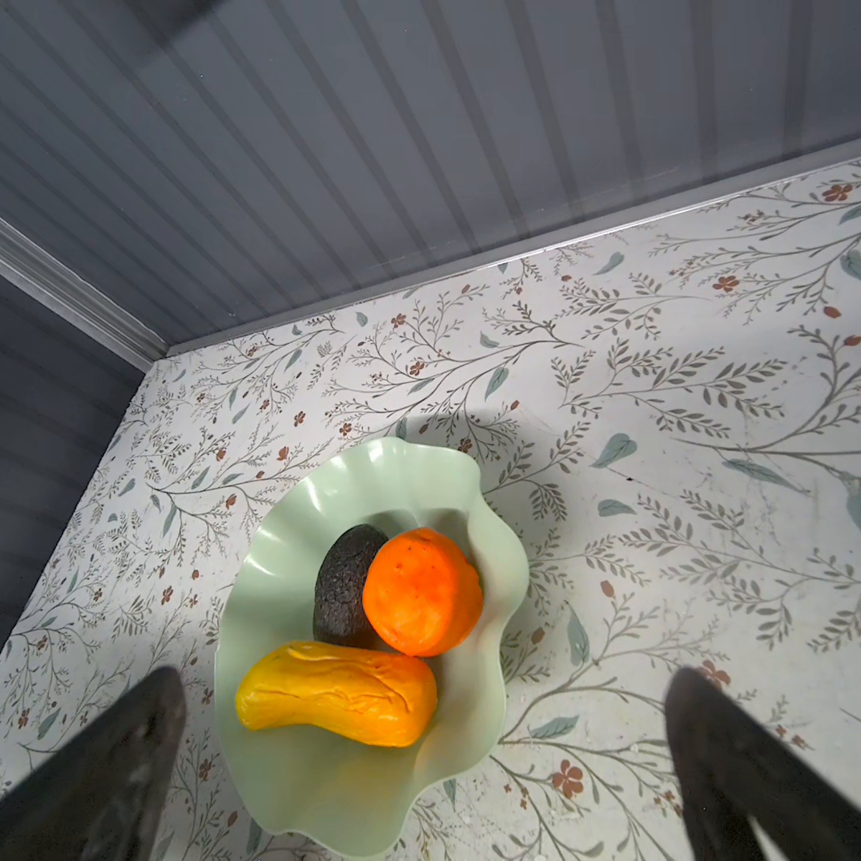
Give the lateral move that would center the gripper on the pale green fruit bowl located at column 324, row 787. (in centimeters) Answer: Should be 5.5 cm to the left.
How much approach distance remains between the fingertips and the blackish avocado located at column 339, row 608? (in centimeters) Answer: Around 17.6 cm to go.
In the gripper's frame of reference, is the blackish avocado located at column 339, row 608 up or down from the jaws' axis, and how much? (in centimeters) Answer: The up/down offset of the blackish avocado located at column 339, row 608 from the tool axis, in the end effector's frame, is 16.5 cm down.
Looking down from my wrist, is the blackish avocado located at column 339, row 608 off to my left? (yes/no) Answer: yes
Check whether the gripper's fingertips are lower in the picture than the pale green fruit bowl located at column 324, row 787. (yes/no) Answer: No.
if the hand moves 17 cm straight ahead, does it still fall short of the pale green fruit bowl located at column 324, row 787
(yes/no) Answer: no
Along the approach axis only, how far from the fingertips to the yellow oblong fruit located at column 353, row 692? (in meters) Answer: About 0.122 m, forward only.
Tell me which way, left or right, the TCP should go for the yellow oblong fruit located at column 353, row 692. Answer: left
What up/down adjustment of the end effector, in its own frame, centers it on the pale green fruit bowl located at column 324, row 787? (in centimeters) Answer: Move the gripper 21.0 cm down.
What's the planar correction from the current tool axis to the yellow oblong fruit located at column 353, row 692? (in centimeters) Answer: Go 4.0 cm to the left and 16.9 cm down.
